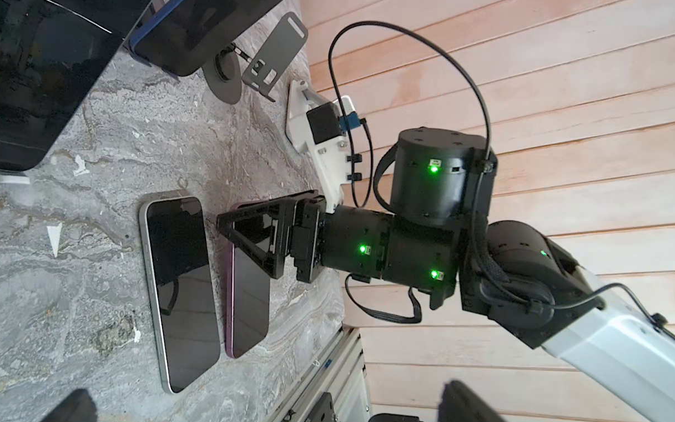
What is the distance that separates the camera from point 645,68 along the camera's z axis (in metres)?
0.653

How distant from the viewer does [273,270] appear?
330 mm

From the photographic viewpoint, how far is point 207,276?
336 millimetres

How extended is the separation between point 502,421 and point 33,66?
0.208m

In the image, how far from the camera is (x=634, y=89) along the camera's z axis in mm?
660

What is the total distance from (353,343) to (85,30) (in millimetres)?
696

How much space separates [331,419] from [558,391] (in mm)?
405

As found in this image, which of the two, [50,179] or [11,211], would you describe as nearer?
[11,211]

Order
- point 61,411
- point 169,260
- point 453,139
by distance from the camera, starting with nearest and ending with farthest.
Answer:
point 61,411, point 169,260, point 453,139

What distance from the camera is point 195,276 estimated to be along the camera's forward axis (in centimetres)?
31.9

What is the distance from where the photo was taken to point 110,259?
0.244 meters

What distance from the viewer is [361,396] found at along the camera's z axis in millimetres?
748

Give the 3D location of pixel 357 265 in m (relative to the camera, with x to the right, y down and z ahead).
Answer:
(0.014, 0.045, 0.346)

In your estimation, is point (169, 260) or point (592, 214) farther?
point (592, 214)

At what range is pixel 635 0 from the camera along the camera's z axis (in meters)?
0.645

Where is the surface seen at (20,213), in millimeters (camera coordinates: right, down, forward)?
(-185, 2, 188)

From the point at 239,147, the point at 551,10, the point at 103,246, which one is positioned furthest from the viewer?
the point at 551,10

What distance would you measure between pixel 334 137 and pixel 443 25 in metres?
0.493

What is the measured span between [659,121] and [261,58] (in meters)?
0.617

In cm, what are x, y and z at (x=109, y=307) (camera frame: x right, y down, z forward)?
(-16.1, 6.4, 24.1)

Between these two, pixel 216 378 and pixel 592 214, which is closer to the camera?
pixel 216 378

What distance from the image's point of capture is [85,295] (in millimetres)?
223

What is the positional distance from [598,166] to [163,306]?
68.8 centimetres
